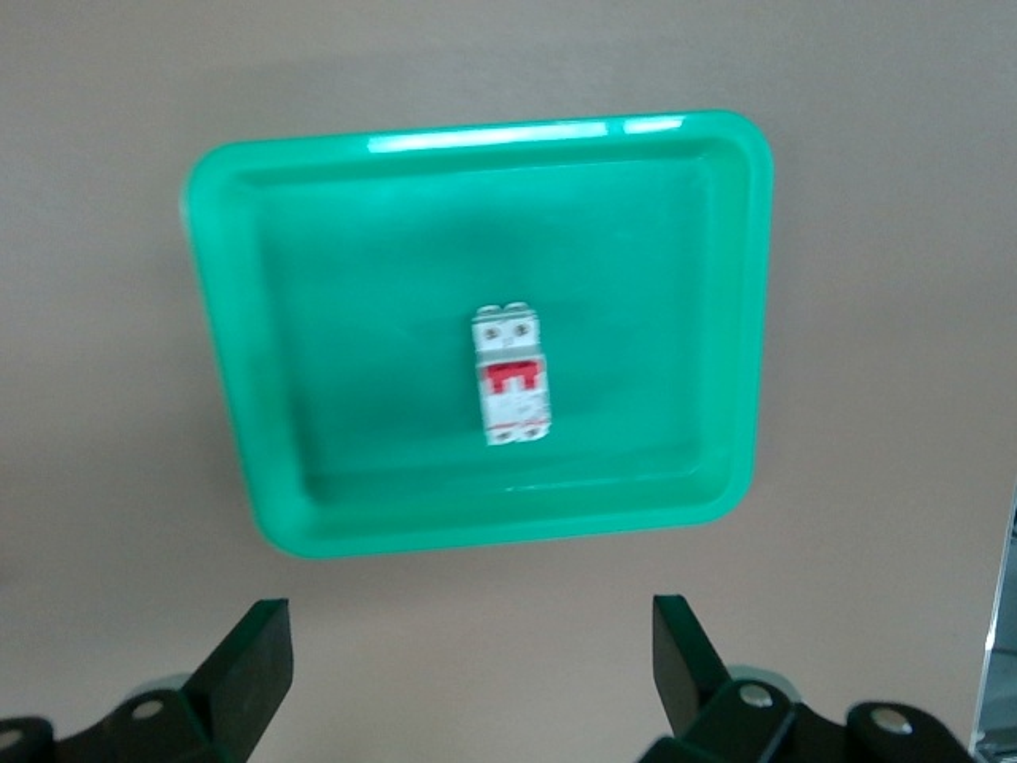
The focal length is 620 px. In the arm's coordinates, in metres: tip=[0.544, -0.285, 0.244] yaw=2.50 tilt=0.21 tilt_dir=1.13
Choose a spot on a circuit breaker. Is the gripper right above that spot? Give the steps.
Circuit breaker: pixel (512, 377)
Going straight down, the gripper lands at: (475, 354)
Error right in the picture ≈ 0.021 m
Error up in the picture ≈ 0.006 m, ignoring height (the point only appears below the landing spot because of the viewpoint)
Picture right, in the arm's axes = (cos(yaw), sin(yaw)) = (cos(2.50), sin(2.50)) = (-0.801, 0.598)
Picture up, in the arm's axes = (-sin(yaw), cos(yaw)) = (-0.598, -0.801)
Move = error right × picture right + error up × picture up = 0.021 × (-0.801, 0.598) + 0.006 × (-0.598, -0.801) = (-0.020, 0.008) m
New position = tip + move = (0.544, -0.285) + (-0.020, 0.008) = (0.524, -0.277) m
Length of the move = √((-0.020)² + 0.008²) = 0.022 m
Lined up (within 0.02 m)? 0.022 ≥ 0.02, so no
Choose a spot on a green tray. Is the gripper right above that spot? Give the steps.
Green tray: pixel (256, 318)
Going straight down, the gripper lands at: (475, 354)
Error right in the picture ≈ -0.134 m
Error up in the picture ≈ 0.029 m
Picture right, in the arm's axes = (cos(yaw), sin(yaw)) = (cos(2.50), sin(2.50)) = (-0.801, 0.598)
Picture up, in the arm's axes = (-sin(yaw), cos(yaw)) = (-0.598, -0.801)
Move = error right × picture right + error up × picture up = -0.134 × (-0.801, 0.598) + 0.029 × (-0.598, -0.801) = (0.090, -0.103) m
New position = tip + move = (0.544, -0.285) + (0.090, -0.103) = (0.634, -0.388) m
Length of the move = √(0.090² + (-0.103)²) = 0.137 m
Lined up (within 0.02 m)? 0.137 ≥ 0.02, so no
